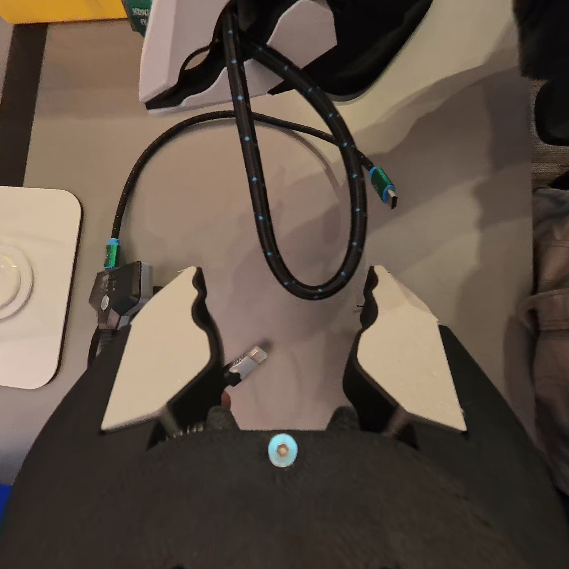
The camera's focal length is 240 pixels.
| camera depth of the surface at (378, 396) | 63 mm |
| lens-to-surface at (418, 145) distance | 259 mm |
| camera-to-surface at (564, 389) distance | 203 mm |
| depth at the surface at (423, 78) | 263 mm |
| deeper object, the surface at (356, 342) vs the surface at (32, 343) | The surface at (32, 343) |
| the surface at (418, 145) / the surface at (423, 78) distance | 77 mm |
